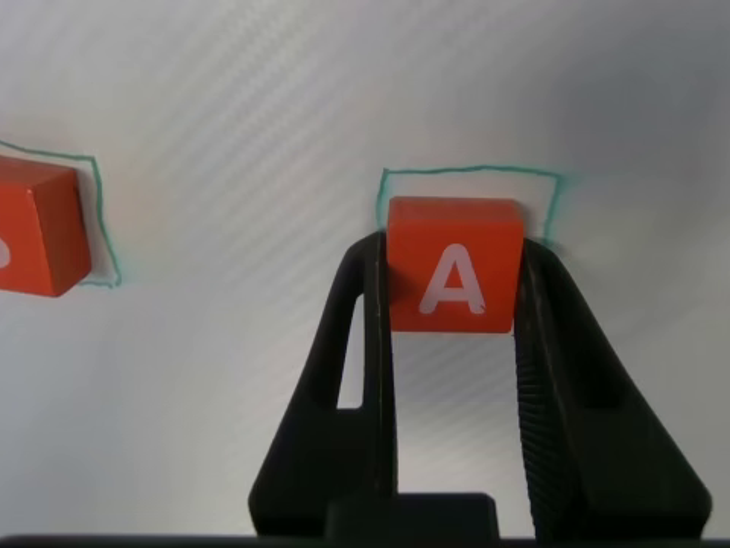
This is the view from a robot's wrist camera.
Query: how far away is the block at pixel 450,262 from the camera in this shot
(Unit: metres)
Result: 0.109
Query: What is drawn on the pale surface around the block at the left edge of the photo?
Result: A green outline is drawn on the surface around that block.
Query: How much depth separates the surface at 309,416 from the surface at 174,411, in metres?
Result: 0.079
Query: What's the camera's distance to the surface at 317,407, in metres?
Result: 0.081
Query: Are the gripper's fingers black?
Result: Yes, they are black.
Query: Calculate the distance from the block at pixel 450,262 to the surface at 339,280. (Unit: metres)
Result: 0.025
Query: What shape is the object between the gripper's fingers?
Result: It is shaped like a cube.
